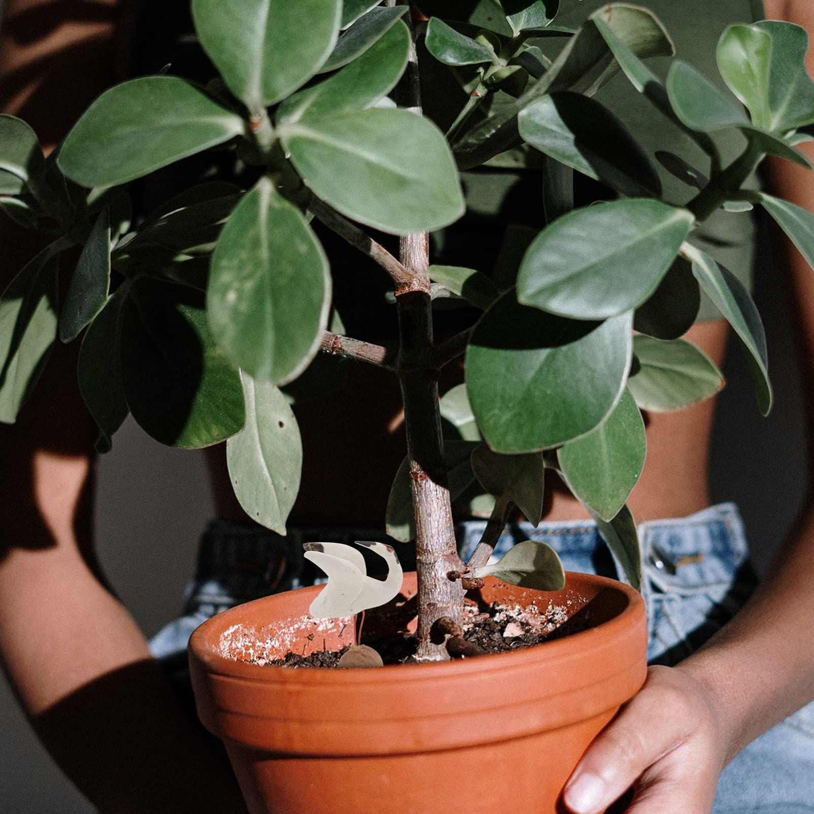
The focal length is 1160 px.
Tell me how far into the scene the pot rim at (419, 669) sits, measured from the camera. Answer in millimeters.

Estimated at 480 mm.

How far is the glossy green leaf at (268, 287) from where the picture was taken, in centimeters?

42.5 cm.

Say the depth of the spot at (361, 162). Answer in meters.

Maybe 0.435 m.

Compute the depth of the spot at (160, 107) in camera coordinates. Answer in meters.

0.450 m from the camera.

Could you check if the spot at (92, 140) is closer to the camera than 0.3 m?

No.

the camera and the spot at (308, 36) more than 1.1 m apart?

No.

